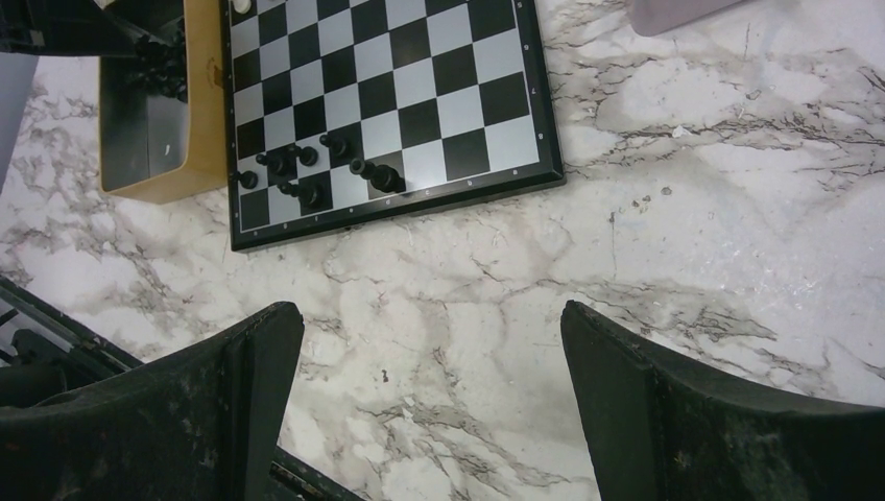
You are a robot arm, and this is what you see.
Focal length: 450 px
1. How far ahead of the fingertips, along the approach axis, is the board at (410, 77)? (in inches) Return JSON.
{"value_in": 9.1}
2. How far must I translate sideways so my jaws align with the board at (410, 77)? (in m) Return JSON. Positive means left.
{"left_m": 0.020}
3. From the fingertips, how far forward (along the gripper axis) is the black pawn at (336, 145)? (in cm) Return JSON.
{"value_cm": 20.6}
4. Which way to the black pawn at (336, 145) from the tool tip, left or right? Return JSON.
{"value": "left"}
